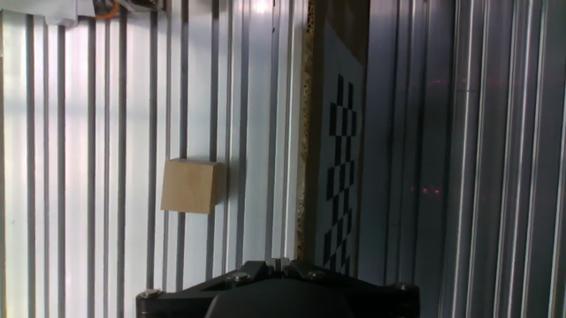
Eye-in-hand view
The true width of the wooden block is 2.5 inches.
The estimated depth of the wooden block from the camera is 19.0 inches.
